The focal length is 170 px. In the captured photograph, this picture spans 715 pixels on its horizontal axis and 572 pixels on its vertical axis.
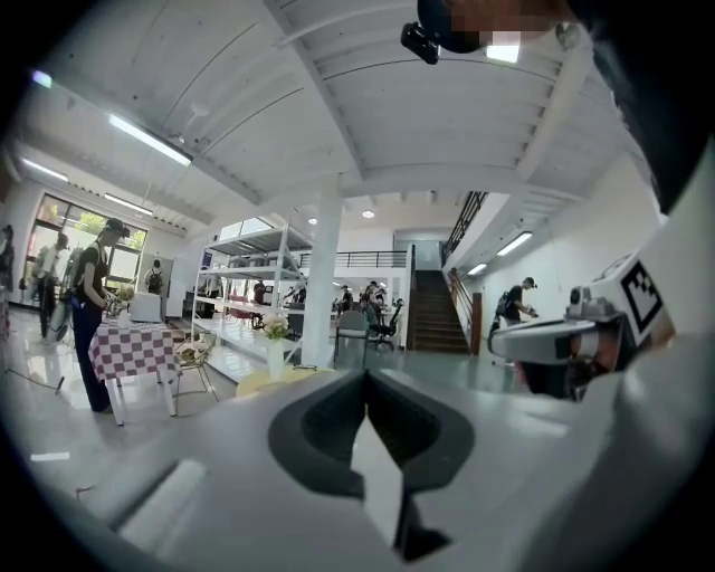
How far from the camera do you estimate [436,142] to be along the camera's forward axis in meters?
1.407

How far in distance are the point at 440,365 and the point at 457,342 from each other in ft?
4.026

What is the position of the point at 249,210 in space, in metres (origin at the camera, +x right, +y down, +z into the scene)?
(-2.111, -1.393, 2.646)

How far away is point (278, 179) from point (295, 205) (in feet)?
1.557

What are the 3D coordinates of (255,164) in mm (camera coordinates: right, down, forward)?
(-1480, -1660, 1790)

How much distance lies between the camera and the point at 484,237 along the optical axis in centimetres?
282.0

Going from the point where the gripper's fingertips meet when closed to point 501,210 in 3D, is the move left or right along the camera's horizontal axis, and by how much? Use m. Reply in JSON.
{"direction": "right", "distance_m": 2.017}

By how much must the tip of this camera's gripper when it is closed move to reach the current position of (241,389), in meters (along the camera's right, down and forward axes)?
(-0.540, 0.407, 0.466)

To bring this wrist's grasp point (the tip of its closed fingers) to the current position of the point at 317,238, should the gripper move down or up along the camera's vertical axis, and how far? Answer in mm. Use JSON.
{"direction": "up", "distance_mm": 617}

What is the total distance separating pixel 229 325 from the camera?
7.253 ft

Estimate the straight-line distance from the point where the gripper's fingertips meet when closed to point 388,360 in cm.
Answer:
285.2

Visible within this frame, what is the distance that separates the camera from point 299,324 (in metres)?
2.228

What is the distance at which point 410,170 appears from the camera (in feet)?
5.878

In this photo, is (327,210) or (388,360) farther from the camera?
(388,360)

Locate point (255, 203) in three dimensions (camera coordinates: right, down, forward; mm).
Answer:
(-1856, -1405, 2452)

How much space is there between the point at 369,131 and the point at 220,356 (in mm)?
3519

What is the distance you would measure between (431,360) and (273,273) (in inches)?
112.13

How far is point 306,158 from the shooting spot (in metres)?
1.768

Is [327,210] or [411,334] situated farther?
[411,334]

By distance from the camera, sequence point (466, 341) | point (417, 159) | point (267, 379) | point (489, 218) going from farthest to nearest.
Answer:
1. point (466, 341)
2. point (489, 218)
3. point (417, 159)
4. point (267, 379)

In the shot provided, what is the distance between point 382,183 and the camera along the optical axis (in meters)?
1.881

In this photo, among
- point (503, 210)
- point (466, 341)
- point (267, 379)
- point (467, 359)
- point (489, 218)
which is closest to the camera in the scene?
point (267, 379)

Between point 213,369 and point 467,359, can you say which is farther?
point 467,359

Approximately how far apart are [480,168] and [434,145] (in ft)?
2.260

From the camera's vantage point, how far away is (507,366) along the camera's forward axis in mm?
2117

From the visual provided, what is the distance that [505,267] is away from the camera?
3.577m

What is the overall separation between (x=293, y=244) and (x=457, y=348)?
11.695 ft
